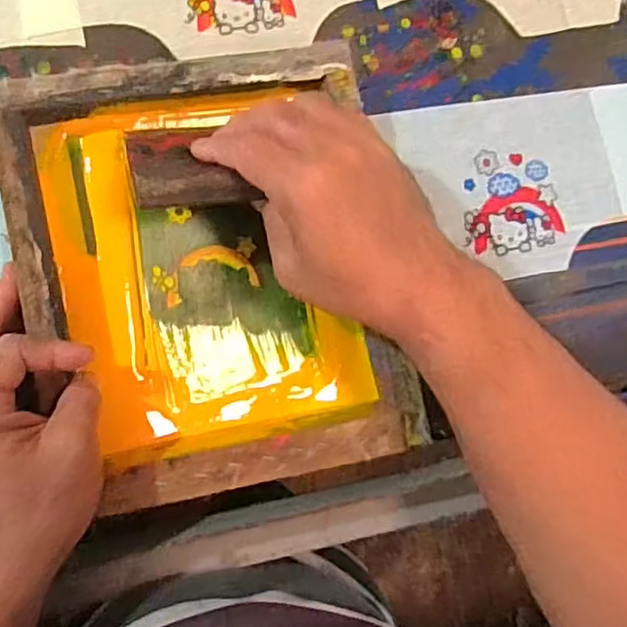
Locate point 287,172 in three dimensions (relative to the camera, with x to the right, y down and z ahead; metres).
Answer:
(-0.016, -0.074, 0.332)

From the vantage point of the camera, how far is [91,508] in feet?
1.163

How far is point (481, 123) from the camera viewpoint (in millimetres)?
511

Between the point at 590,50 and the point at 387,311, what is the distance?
0.335 m

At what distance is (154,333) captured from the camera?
0.437m

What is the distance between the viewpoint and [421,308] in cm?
34.8

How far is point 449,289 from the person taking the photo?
35.2 centimetres

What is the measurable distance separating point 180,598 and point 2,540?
0.447 ft

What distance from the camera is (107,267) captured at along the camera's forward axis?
42.3cm

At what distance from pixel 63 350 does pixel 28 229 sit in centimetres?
8.2

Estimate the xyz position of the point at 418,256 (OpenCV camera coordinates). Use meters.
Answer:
(0.051, -0.032, 0.350)

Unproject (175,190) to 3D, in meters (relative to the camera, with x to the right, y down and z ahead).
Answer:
(-0.080, -0.070, 0.353)

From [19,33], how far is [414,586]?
0.542 m

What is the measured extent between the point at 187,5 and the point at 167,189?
0.591 ft

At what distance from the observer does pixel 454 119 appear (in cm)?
50.2

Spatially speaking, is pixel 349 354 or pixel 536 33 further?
pixel 536 33

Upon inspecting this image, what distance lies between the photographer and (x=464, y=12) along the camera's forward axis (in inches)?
20.09

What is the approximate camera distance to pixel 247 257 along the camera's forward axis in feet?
1.498

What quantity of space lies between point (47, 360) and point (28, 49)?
0.225 m
